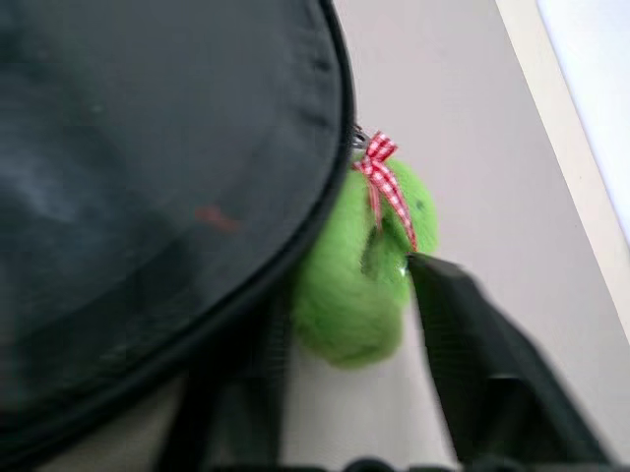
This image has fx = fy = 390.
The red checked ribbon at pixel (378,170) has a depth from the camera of 0.101 m.
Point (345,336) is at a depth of 0.080 m.
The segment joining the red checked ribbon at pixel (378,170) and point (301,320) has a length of 0.045 m.
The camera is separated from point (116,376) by 0.071 m.
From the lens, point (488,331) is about 0.068 m away.
